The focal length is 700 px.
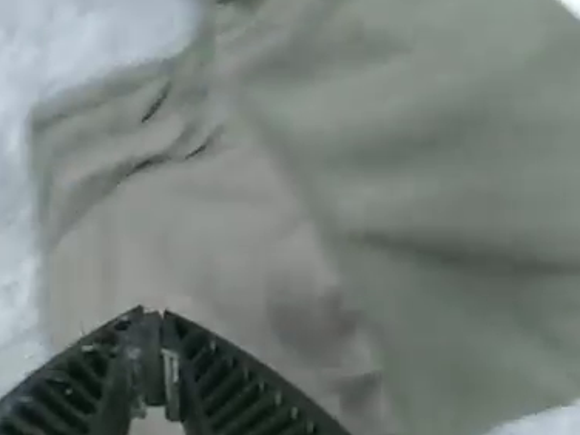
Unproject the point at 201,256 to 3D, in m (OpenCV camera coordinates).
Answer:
(-0.024, 0.011, 0.192)

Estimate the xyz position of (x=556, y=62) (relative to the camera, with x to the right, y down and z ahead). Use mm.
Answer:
(73, -43, 206)

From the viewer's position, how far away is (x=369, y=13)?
18.4 cm

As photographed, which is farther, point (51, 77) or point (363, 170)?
point (363, 170)

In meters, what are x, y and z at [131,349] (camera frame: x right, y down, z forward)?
(-0.027, 0.023, 0.119)

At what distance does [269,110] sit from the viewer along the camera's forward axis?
0.183 metres

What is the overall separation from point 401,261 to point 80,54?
0.107m

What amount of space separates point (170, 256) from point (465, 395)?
0.353 feet

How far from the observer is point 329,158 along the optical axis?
0.193 metres

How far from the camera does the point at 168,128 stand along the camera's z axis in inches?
6.96

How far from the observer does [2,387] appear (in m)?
0.190

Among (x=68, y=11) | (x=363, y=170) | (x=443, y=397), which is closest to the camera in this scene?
(x=68, y=11)

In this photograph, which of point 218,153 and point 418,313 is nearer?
point 218,153

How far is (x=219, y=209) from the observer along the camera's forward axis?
7.40 inches

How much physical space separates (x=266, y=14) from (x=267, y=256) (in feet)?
0.213

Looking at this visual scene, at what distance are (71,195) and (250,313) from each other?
0.061 metres

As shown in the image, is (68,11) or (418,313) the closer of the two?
(68,11)

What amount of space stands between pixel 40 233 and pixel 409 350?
0.117 metres

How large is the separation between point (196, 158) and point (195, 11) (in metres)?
0.036

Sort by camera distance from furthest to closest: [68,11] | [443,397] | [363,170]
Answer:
[443,397]
[363,170]
[68,11]

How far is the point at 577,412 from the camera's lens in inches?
10.25

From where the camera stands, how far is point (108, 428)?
0.332ft

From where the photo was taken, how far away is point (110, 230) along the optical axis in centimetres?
18.4
